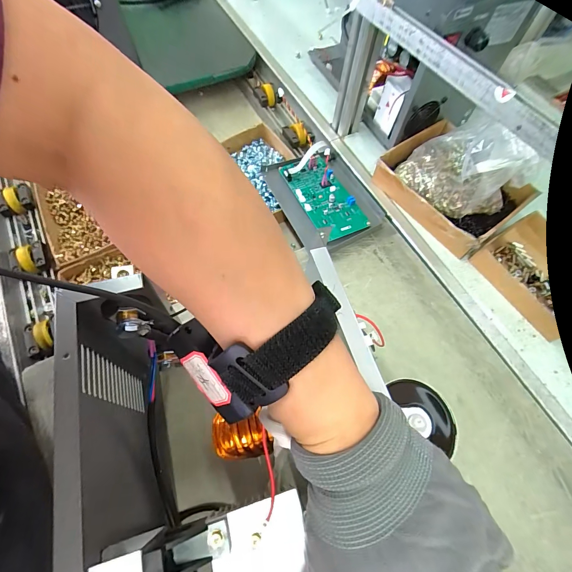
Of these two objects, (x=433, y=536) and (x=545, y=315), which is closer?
(x=433, y=536)

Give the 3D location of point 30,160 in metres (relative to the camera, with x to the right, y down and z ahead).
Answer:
(-0.103, -0.051, 0.131)

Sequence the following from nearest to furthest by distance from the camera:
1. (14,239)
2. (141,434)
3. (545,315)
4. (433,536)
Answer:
(433,536) → (141,434) → (545,315) → (14,239)

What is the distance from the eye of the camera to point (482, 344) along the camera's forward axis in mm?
480

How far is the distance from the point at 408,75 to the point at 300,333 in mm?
583

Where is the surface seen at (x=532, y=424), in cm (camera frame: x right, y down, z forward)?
(32.8, 18.4, 43.0)

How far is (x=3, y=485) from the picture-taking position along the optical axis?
262mm

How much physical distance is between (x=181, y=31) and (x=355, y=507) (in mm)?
1034

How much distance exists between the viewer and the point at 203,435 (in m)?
0.421

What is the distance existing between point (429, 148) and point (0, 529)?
72.1 centimetres

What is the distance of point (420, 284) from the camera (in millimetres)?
516

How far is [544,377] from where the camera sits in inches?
18.11

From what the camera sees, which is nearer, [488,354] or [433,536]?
[433,536]

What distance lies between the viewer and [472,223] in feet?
1.781

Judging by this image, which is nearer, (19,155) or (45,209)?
(19,155)

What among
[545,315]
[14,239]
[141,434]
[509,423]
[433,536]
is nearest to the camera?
[433,536]

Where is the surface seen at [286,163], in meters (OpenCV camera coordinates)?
(0.000, -0.240, 0.633)

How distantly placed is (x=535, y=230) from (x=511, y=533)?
1.489 ft

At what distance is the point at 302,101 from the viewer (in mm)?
675

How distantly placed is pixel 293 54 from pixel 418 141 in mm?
406

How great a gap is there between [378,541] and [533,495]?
38.2 centimetres

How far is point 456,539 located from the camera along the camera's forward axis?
15.7cm

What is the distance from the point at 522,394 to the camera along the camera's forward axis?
1.469ft
